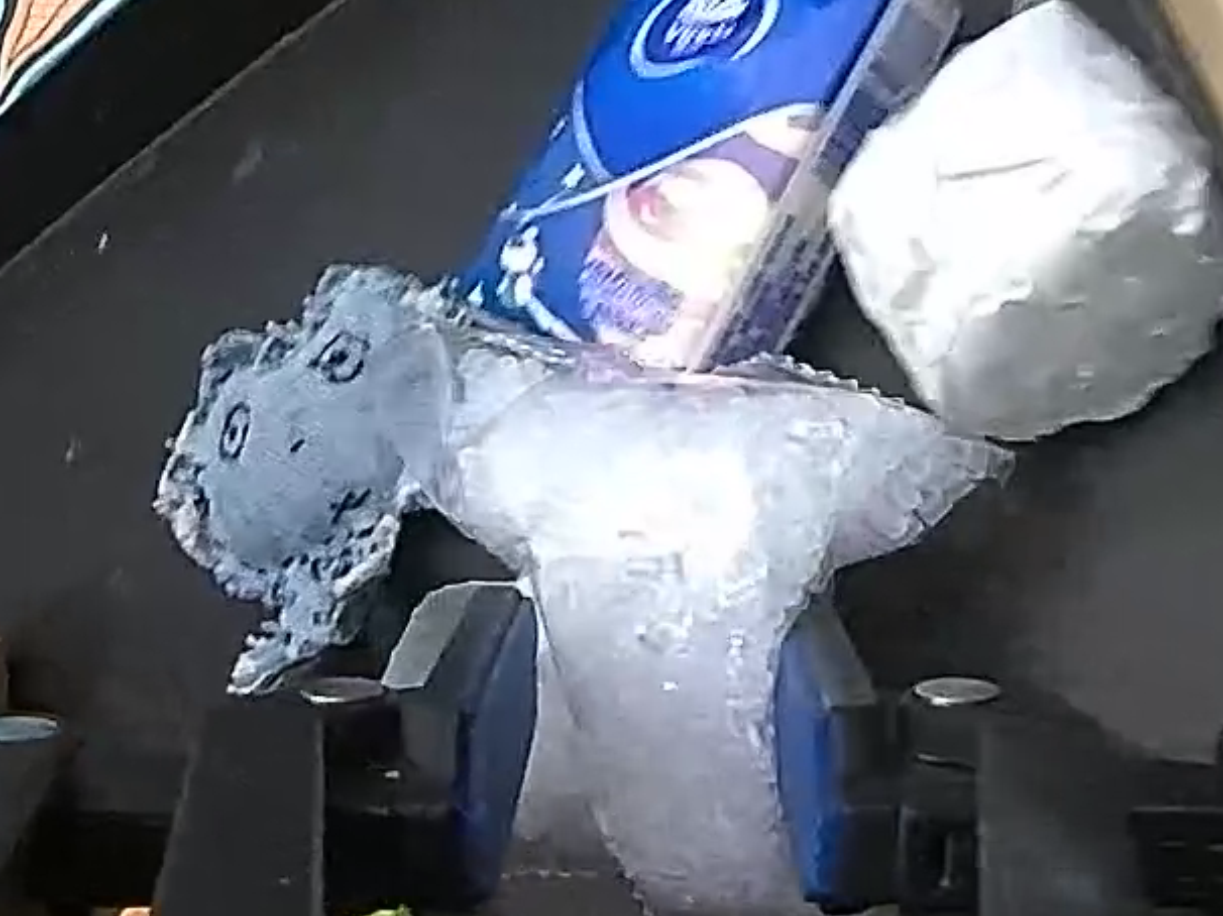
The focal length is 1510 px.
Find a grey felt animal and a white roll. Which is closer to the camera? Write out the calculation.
Grey felt animal: at (303, 467), depth: about 22.6 cm
White roll: at (1040, 245), depth: about 15.3 cm
Compare the depths: 15.3 < 22.6
Closer: white roll
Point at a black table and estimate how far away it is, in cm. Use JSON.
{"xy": [253, 224], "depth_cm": 30.3}
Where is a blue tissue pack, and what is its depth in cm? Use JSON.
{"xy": [717, 144], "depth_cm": 19.8}
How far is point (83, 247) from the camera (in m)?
0.354
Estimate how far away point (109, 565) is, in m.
0.278
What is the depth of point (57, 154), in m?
0.355
